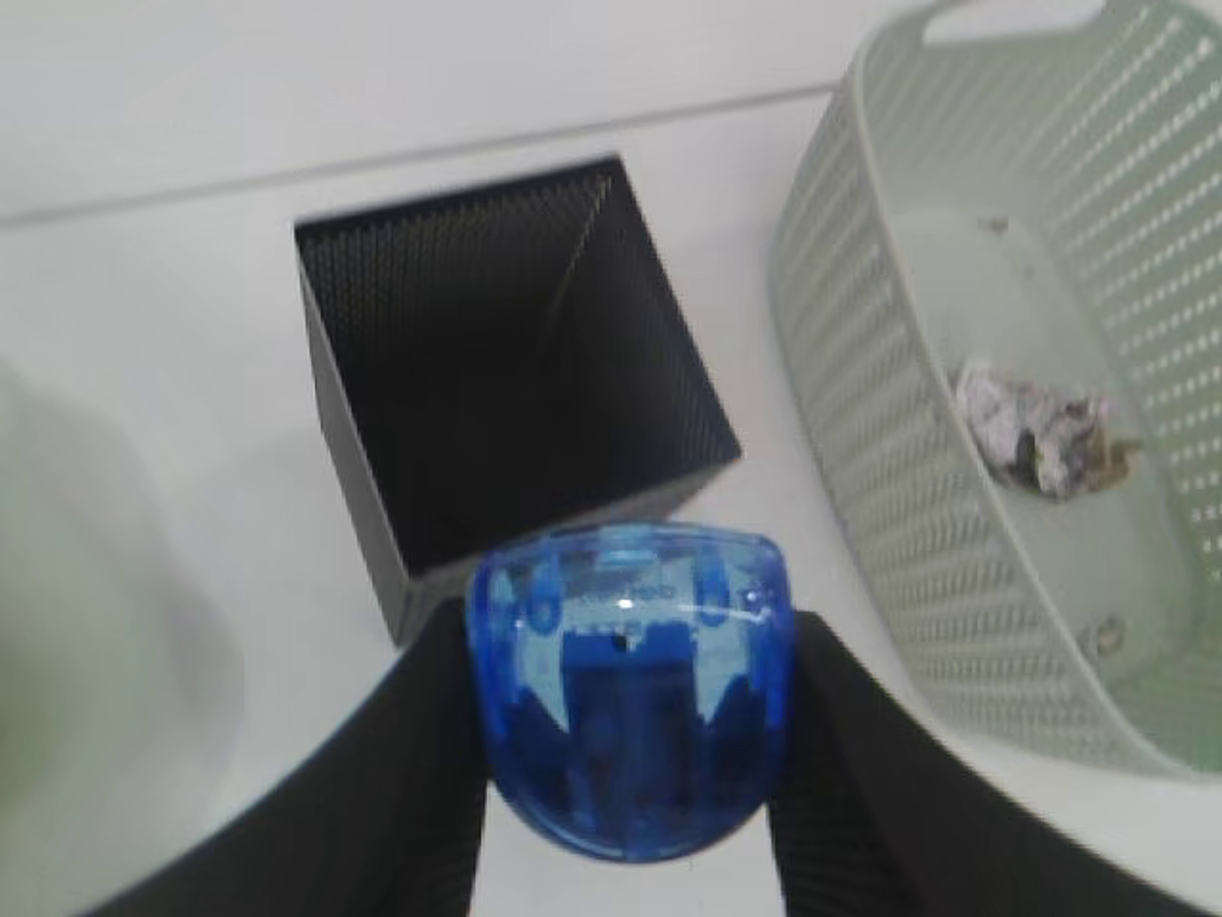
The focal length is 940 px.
How far does the blue pencil sharpener at (634,644) lie from the point of view of this shot (mm)? Number only.
Answer:
102
Please work out how wide the blue pencil sharpener at (634,644) is. Measure in mm. Number only.
Answer:
33
